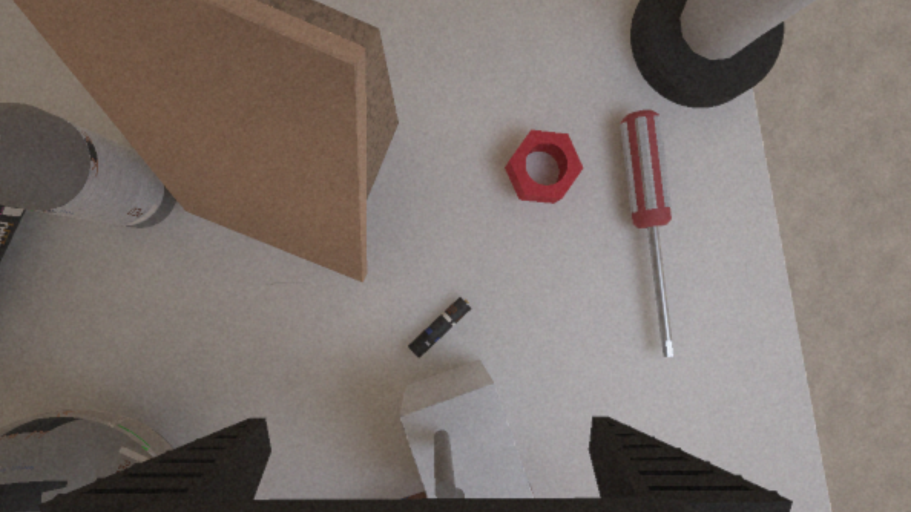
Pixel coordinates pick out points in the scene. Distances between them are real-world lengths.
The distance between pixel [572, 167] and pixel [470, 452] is 17.0cm.
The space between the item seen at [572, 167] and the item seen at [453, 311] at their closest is 7.0cm.
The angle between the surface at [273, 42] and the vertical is 18 deg.
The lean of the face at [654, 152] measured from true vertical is 83 deg.
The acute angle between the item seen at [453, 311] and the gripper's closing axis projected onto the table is 43 deg.
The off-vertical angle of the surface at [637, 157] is 40 deg.
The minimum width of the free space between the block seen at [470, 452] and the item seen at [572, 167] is 10.2cm.
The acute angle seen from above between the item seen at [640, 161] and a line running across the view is 83 deg.
